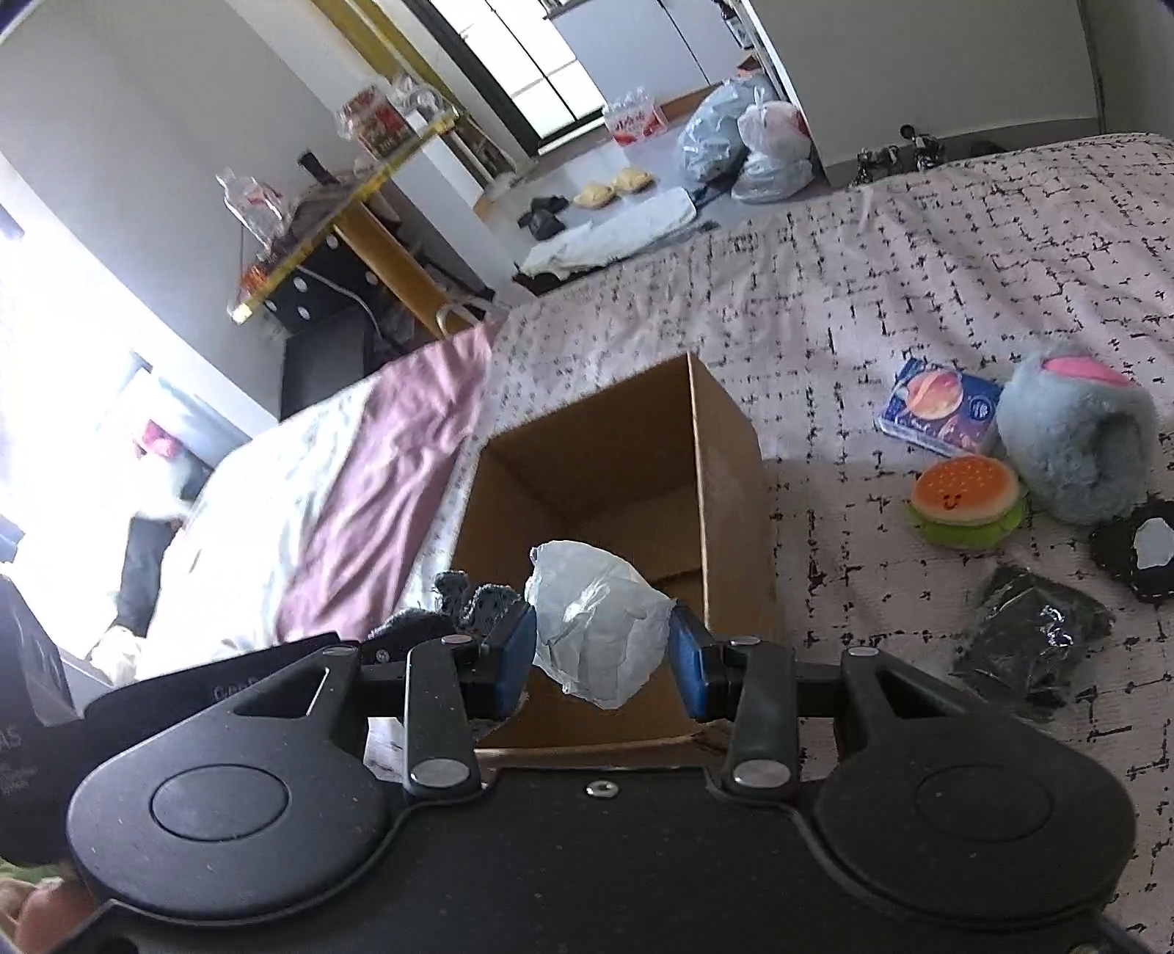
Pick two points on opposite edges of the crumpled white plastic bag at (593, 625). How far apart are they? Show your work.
True size ≈ 3.8 cm
Endpoints: (579, 698), (608, 551)
Size in pixels = sqrt((608 - 579)^2 + (698 - 551)^2) = 150 px
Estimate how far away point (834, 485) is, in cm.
29.6
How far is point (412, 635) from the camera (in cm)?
14.7
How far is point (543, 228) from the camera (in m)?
1.945
